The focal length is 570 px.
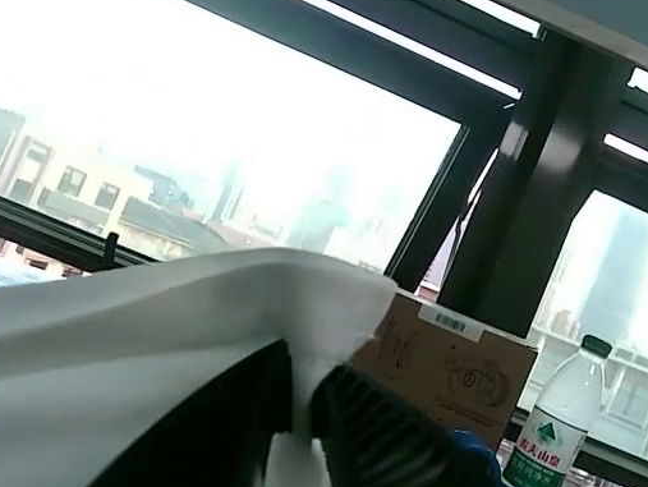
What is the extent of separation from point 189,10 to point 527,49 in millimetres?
551

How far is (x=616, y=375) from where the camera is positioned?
952 mm

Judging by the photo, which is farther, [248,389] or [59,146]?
[59,146]

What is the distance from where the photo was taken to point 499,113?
37.20 inches

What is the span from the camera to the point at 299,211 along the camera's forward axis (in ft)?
3.261

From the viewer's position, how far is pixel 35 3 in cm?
98.8

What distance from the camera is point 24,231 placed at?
91.8 centimetres

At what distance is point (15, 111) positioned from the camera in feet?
3.237

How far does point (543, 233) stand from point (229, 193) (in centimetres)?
51.4

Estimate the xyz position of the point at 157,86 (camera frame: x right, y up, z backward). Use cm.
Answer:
(-27.8, 26.3, -99.7)

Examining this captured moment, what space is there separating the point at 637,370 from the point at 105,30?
3.476ft

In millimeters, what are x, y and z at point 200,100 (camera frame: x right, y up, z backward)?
(-209, 241, -997)

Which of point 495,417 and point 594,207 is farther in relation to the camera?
point 594,207

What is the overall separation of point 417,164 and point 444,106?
103 mm

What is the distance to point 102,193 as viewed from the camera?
3.263 ft

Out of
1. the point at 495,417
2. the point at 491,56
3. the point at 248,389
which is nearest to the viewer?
the point at 248,389

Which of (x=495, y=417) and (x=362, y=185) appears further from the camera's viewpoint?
(x=362, y=185)

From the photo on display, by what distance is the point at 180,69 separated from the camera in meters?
0.997

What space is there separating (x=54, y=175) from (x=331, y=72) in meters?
0.494

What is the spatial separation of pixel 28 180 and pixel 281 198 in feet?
1.363

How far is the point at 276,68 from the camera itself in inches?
39.16

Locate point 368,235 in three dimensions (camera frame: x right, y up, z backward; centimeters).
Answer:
(7.7, 1.3, -99.3)

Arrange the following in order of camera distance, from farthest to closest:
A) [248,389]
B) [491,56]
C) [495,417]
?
1. [491,56]
2. [495,417]
3. [248,389]
